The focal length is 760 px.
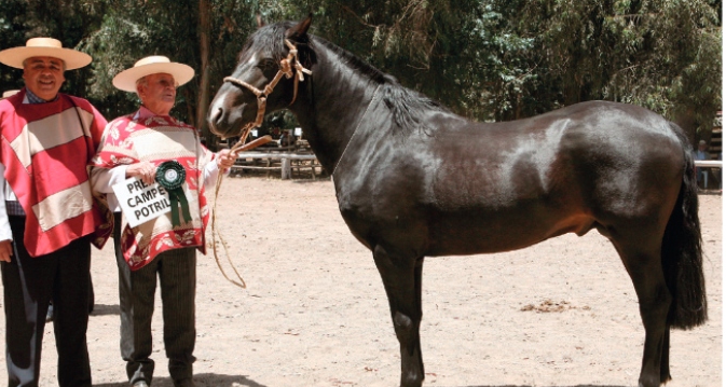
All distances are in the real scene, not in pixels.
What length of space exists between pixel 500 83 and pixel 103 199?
1987 centimetres

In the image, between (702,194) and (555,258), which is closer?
(555,258)

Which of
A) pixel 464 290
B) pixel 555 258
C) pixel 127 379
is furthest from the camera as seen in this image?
pixel 555 258

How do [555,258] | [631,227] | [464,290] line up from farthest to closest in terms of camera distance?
[555,258]
[464,290]
[631,227]

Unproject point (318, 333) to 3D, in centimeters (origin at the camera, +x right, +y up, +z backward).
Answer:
(-34, -109, -588)

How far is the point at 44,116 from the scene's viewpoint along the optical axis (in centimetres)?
414

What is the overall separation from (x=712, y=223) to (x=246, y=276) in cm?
790

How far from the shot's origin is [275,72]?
424cm

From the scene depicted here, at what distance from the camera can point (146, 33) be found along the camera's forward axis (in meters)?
23.1

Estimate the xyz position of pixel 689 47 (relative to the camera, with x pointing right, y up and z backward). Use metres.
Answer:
(7.23, 3.22, -16.82)

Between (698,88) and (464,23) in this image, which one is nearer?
(698,88)

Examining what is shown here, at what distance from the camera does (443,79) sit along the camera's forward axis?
21.3m

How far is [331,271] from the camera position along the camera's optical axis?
8427 millimetres

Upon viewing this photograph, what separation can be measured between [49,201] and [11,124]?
1.48 feet

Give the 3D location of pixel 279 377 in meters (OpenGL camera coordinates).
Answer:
(-0.53, -1.19, -4.85)

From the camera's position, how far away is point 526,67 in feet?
78.4

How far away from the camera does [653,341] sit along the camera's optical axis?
397cm

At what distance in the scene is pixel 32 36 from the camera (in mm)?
28054

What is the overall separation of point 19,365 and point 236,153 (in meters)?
1.66

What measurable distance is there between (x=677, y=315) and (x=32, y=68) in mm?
3740

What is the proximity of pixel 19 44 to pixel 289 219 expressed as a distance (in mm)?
21240

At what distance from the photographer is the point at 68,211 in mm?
4147

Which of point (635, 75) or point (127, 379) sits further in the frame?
point (635, 75)
